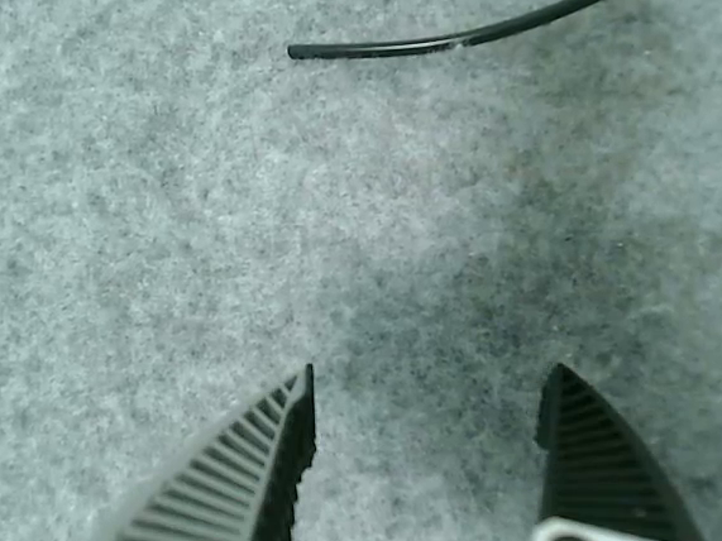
<question>Please tell me the depth of the grey desk located at (376, 233) as seen from the camera.
(A) 45.3 cm
(B) 15.2 cm
(C) 26.2 cm</question>
<answer>(B) 15.2 cm</answer>
<question>Seen from the camera, which is farther off, the surface at (378, 166) or the surface at (641, 456)?
(A) the surface at (378, 166)
(B) the surface at (641, 456)</question>
<answer>(A) the surface at (378, 166)</answer>
<question>Given the surface at (454, 81) and the surface at (578, 379), return the one farther from the camera.
(A) the surface at (454, 81)
(B) the surface at (578, 379)</question>
<answer>(A) the surface at (454, 81)</answer>
